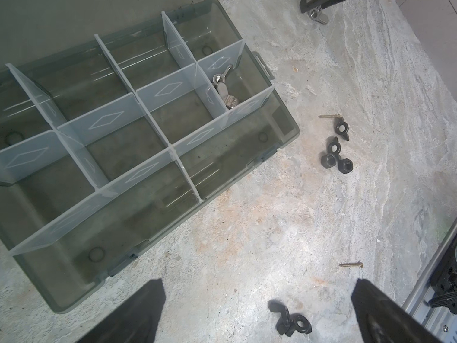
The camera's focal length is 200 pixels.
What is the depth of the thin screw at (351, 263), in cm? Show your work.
Real span ≈ 4.0 cm
Edge pixels: (339, 263), (363, 264)
Span in pixels = sqrt((363 - 339)^2 + (264 - 263)^2) = 24 px
Depth = focal length * real span / span in pixels = 200 * 4.0 / 24 = 33.3 cm
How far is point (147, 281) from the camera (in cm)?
23.2
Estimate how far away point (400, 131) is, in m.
0.399
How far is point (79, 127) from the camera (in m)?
0.196
